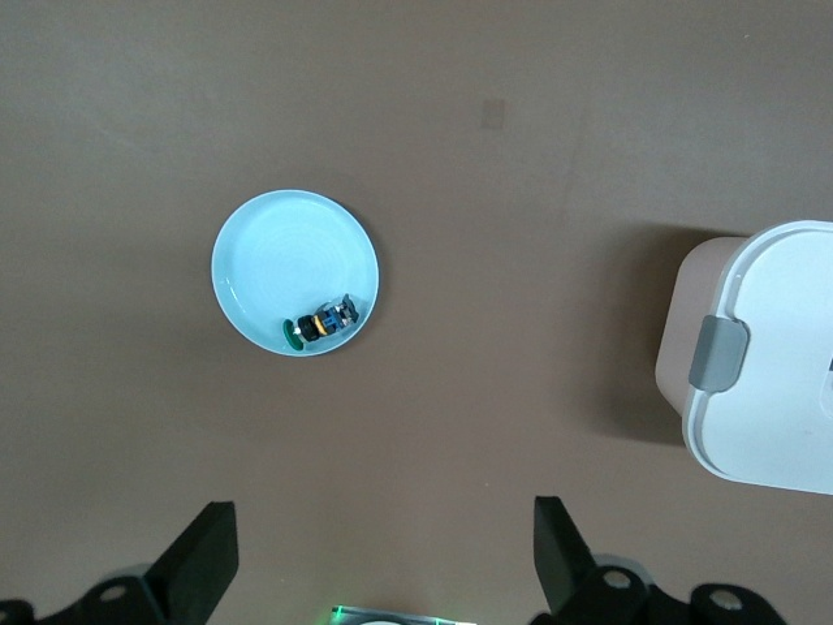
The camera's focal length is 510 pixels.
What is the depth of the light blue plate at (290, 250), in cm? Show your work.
Physical span: about 18.5 cm
Opposite edges: (295, 190), (295, 356)
Span in the image = 356 - 190 = 166 px
Distance = focal length * physical span / span in the image = 510 * 18.5 / 166 = 56.8 cm
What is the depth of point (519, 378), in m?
0.60
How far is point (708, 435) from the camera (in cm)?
44.7
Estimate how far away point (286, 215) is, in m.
0.56
